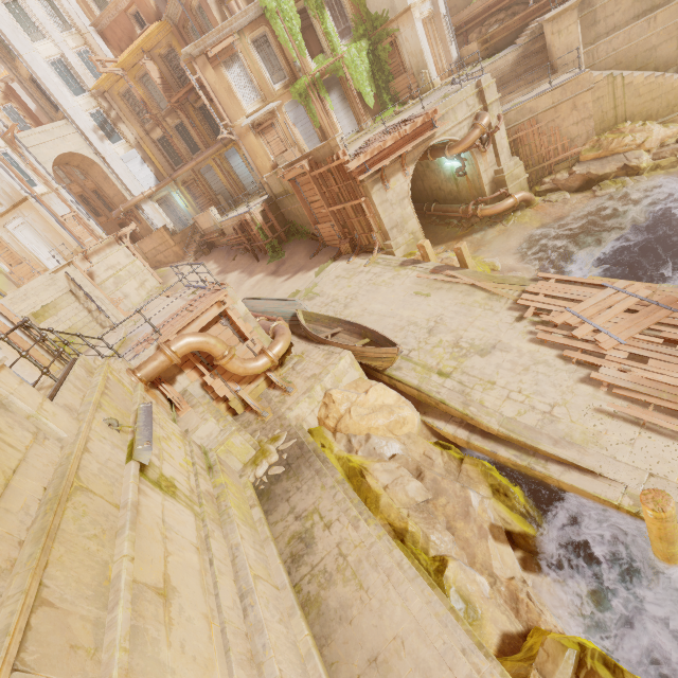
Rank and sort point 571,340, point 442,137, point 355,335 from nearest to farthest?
point 571,340
point 355,335
point 442,137

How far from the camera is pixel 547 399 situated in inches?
340

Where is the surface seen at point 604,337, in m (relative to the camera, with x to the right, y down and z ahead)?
(7.05, -0.04, 9.00)

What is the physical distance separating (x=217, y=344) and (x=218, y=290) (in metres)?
2.01

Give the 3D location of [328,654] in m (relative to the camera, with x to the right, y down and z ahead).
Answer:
(-0.14, 4.51, 4.85)

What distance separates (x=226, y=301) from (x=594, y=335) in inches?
409

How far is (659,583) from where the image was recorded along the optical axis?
6.34 m

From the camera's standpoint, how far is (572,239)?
1523 centimetres

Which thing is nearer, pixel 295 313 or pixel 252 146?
pixel 295 313

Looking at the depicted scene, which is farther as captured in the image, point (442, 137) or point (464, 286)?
point (442, 137)

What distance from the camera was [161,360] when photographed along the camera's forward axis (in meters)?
8.75

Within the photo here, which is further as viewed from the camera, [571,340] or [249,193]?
[249,193]

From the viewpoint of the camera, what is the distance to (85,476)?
396cm

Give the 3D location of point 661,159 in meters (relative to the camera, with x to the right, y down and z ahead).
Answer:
(14.62, -8.14, 15.37)

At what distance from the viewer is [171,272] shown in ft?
99.8

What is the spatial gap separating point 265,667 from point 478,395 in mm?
7592

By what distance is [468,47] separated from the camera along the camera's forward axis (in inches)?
879

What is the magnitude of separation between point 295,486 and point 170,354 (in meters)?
4.61

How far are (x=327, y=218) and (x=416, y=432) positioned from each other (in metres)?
13.2

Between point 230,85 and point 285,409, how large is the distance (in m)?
23.0

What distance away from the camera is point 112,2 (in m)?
26.5

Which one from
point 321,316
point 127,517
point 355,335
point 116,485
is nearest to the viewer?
point 127,517

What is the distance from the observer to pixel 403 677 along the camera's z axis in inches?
169
